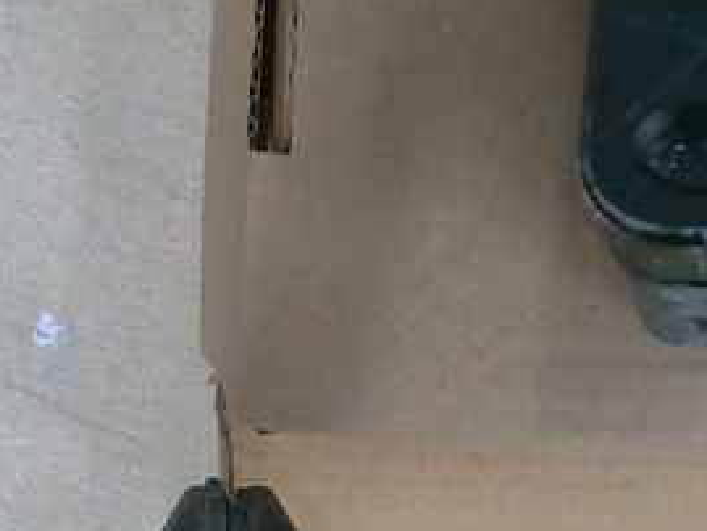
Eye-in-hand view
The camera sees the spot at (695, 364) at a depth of 0.13 m.
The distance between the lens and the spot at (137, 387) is 0.17 m.
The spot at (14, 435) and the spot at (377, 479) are 0.06 m apart.
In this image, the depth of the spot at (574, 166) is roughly 0.13 m.
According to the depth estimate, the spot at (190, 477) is 0.18 m from the camera.
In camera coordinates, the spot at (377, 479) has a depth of 0.17 m.
